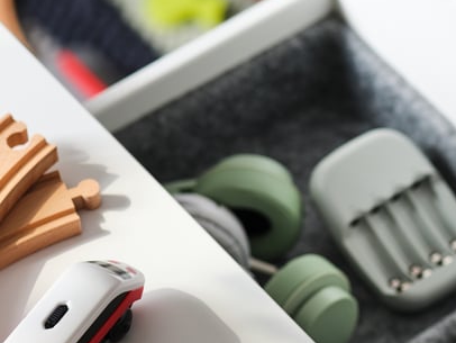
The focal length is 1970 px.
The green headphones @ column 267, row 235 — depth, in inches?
52.3 in
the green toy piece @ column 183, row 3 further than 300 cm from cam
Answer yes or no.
No
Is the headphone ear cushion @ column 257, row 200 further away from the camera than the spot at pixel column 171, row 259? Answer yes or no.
Yes
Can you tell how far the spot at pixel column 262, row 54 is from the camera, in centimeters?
137.3 cm
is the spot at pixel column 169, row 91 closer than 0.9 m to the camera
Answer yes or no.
No
